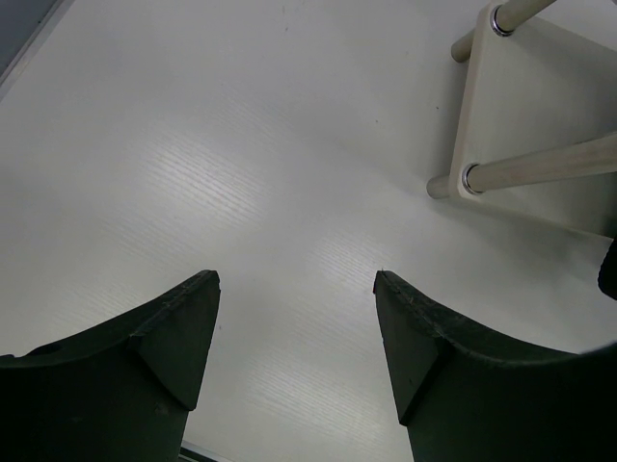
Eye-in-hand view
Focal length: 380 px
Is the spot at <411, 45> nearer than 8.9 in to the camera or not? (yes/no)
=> No
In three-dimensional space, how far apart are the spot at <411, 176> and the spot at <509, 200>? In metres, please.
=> 0.101 m
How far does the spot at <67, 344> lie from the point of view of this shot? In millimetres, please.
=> 78 mm
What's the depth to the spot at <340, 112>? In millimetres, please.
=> 390 mm
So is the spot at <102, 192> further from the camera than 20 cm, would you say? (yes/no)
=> Yes
